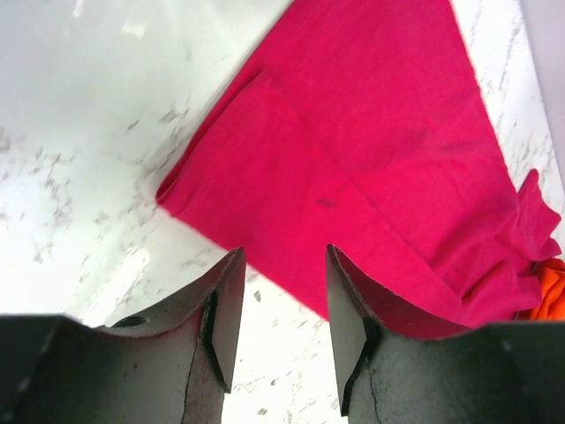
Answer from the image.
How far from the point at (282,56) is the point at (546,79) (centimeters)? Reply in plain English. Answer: A straight line from the point at (546,79) to the point at (282,56) would be 48.3cm long.
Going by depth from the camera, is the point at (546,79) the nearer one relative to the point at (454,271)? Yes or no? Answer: No
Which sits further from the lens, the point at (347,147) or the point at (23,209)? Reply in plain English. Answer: Of the two, the point at (23,209) and the point at (347,147), the farther is the point at (347,147).
